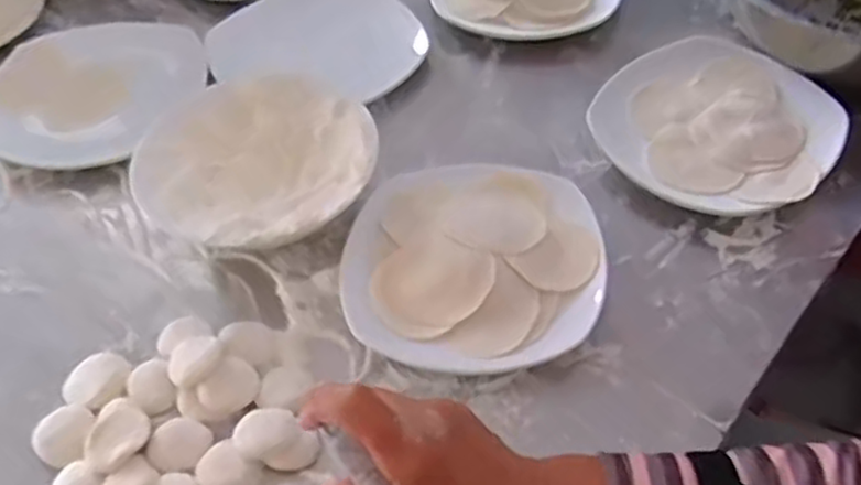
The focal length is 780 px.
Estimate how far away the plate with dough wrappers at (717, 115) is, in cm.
63.3
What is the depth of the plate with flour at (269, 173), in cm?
58.3
